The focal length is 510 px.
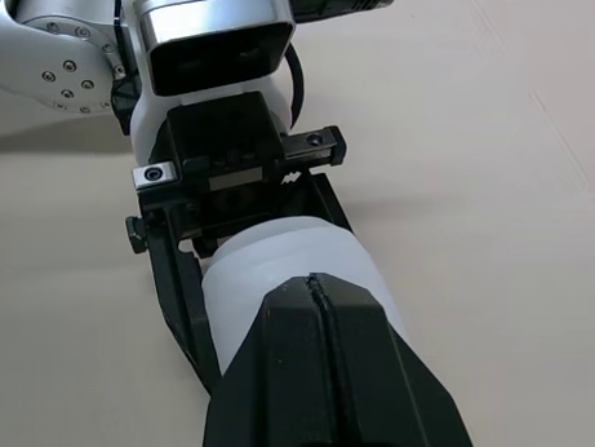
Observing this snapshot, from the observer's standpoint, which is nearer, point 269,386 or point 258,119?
point 269,386

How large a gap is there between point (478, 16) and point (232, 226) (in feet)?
0.832

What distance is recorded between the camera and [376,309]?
7.4 centimetres

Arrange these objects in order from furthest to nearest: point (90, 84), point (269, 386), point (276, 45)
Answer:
point (90, 84) → point (276, 45) → point (269, 386)

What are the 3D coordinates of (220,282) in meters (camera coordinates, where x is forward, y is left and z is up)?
(0.133, 0.021, -0.016)

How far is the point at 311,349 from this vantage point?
66 mm

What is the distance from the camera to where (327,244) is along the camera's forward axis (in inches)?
5.19

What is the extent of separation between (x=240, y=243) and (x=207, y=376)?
4.3 cm

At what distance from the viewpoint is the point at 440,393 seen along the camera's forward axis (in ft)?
0.215

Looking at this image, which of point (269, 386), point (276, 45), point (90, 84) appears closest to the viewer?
point (269, 386)

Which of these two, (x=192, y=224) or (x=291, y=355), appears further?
(x=192, y=224)

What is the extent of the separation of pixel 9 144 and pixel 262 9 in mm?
181

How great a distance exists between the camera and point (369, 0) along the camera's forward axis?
0.533 ft

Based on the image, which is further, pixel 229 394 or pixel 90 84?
pixel 90 84

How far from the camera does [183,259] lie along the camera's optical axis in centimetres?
16.9

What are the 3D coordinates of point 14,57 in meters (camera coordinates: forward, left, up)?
(0.211, 0.121, 0.071)

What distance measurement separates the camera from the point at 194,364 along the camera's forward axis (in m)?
0.152

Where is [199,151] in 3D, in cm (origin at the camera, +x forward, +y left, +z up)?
(16.6, 3.2, 2.3)

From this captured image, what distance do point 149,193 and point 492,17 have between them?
283 millimetres

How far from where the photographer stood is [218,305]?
133mm

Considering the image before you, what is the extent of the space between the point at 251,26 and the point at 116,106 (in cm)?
10.6

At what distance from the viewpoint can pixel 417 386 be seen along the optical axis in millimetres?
65

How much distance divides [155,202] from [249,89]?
0.052 metres
